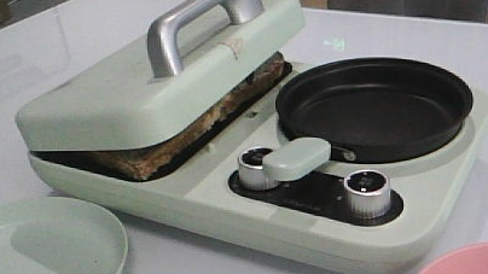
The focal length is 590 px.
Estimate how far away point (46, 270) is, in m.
0.468
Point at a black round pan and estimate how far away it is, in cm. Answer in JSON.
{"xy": [382, 109], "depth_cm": 53.2}
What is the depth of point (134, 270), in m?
0.463
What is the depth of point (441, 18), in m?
1.730
